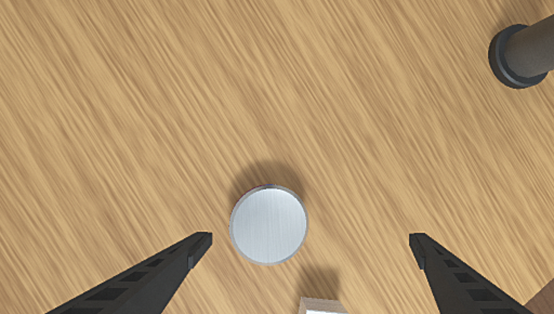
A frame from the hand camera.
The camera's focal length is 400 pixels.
measured depth of the can at x=268, y=224:
44.1cm
camera depth of point x=91, y=127:
46.6cm
point x=315, y=192 range from camera:
48.1cm
point x=380, y=123 distance from lens:
49.0cm
point x=97, y=123 camera distance:
46.6cm
point x=288, y=311 camera range:
47.4cm
the can at x=268, y=224 distance from point x=256, y=56:
19.7cm
point x=256, y=56 depth (from camera):
48.2cm
